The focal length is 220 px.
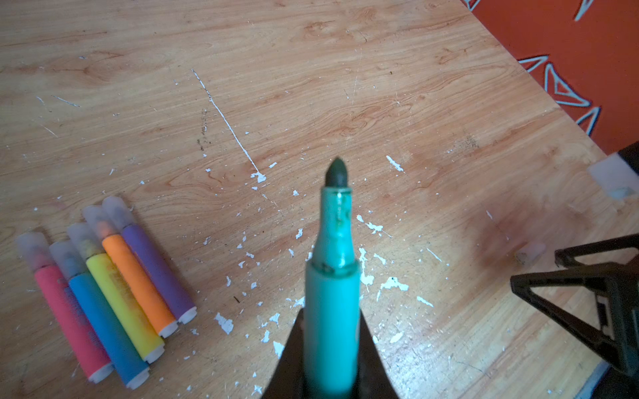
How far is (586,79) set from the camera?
1.415ft

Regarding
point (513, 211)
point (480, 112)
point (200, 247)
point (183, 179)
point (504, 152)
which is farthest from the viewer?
point (480, 112)

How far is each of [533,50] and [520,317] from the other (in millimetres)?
527

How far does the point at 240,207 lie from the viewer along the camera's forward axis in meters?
0.244

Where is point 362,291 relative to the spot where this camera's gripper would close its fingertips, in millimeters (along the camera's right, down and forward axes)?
(40, 46, 140)

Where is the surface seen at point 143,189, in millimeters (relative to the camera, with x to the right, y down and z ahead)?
(-190, -3, 234)

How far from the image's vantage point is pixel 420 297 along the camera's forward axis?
242mm

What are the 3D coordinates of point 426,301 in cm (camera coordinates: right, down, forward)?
(11.0, 11.1, 24.2)

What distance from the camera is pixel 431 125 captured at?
33.9cm

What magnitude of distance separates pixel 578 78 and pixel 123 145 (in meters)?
0.765

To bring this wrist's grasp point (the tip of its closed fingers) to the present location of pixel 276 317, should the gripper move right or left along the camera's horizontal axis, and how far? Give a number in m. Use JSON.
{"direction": "left", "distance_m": 0.045}

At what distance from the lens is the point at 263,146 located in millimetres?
277

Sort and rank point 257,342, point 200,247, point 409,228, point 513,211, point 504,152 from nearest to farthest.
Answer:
1. point 257,342
2. point 200,247
3. point 409,228
4. point 513,211
5. point 504,152

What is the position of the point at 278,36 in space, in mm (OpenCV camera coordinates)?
(-73, -228, 353)

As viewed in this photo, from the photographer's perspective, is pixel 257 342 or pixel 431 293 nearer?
pixel 257 342

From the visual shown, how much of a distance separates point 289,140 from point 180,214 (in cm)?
14.5

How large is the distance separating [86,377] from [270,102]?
0.296 meters

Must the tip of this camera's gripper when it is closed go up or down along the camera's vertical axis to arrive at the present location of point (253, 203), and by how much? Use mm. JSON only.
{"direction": "up", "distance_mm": 39}

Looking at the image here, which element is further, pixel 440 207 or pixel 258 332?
pixel 440 207

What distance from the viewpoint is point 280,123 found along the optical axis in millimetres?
293

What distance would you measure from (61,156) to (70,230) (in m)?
0.087

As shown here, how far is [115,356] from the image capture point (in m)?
0.172

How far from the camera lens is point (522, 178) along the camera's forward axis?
330 mm

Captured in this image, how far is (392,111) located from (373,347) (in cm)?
31.8

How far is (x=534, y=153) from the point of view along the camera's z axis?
355 millimetres

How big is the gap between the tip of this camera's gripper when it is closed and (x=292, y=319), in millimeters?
139

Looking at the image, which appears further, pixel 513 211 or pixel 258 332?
pixel 513 211
